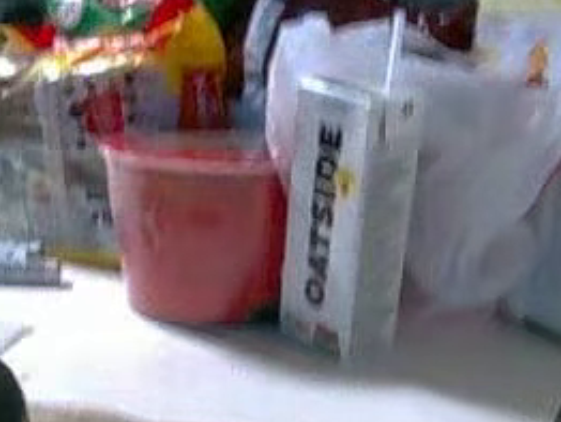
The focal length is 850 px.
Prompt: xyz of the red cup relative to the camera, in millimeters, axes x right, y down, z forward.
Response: [-12, -53, 404]

